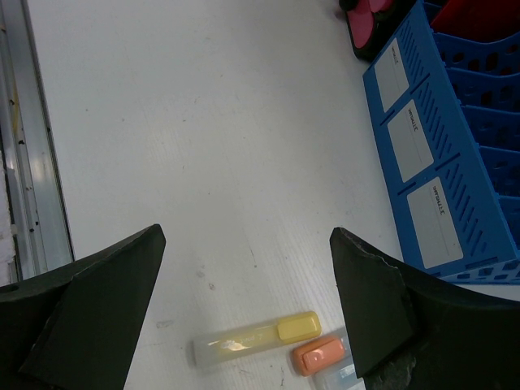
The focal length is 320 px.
the yellow highlighter at <219, 347> real width:
2.3 cm.
the orange highlighter at <326, 351> camera range:
28.5 cm.
the yellow highlighter at <219, 347> camera distance:
27.8 cm.
the yellow highlighter at <219, 347> length:
11.6 cm.
